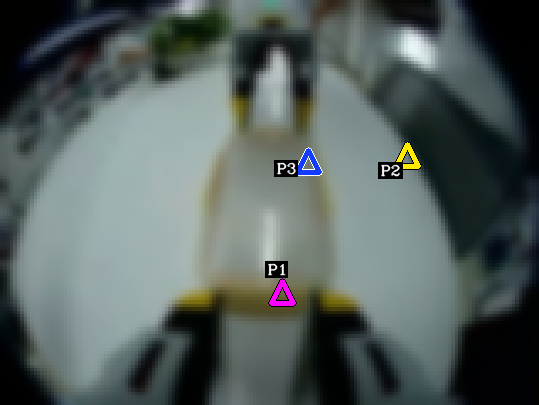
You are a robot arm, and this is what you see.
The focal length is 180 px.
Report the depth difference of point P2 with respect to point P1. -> Around 10.8 centimetres.
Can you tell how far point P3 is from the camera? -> Around 19.3 centimetres.
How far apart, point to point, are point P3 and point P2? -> Around 19.7 centimetres.
